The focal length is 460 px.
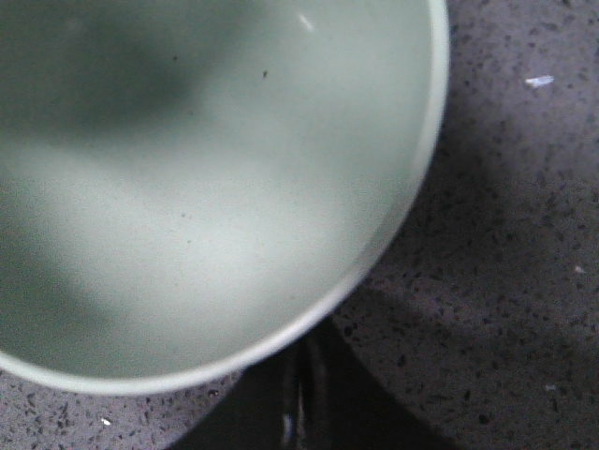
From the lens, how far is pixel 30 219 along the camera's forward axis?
4.90 inches

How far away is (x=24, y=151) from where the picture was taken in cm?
13.2

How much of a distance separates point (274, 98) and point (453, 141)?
5.5 centimetres

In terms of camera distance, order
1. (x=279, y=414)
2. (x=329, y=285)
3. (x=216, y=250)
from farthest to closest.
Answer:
(x=216, y=250) → (x=329, y=285) → (x=279, y=414)

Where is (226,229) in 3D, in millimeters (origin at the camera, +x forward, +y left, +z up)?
(132, 20, -4)

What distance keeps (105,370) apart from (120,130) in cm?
7.8

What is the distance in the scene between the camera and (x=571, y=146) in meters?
0.13

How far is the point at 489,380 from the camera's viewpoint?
0.431 ft

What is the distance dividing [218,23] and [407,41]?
0.07m

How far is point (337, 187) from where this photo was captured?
0.12 m

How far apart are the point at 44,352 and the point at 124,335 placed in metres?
0.01

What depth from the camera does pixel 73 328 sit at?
10.4 cm

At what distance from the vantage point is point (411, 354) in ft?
0.44

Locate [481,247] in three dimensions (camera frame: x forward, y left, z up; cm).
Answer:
(13.5, -5.4, -1.0)

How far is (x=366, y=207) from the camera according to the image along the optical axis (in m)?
0.10

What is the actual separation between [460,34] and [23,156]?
13.3 centimetres

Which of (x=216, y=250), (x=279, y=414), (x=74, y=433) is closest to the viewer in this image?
(x=279, y=414)

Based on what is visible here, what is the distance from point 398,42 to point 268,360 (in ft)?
0.23

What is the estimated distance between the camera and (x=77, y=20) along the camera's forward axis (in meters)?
0.14

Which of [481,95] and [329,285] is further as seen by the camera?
[481,95]

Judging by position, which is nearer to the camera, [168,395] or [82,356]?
[82,356]

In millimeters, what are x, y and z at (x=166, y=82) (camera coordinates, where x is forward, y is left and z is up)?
(145, 41, 41)

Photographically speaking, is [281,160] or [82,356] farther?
[281,160]
